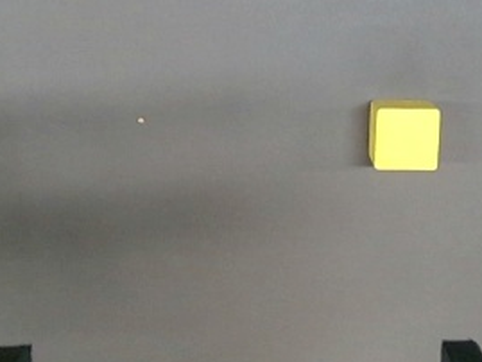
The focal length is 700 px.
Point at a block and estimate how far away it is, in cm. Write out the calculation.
Location: (404, 137)
Edge pixels: (368, 136), (439, 136)
Size in the image = 439 − 368 = 71 px
Real size ≈ 5.6 cm
Distance from the camera = focal length × real size ÷ size in the image = 700 × 5.6 ÷ 71 = 55.2 cm
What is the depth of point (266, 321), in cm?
62.3
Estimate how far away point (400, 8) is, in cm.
57.3
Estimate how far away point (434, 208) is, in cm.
60.0
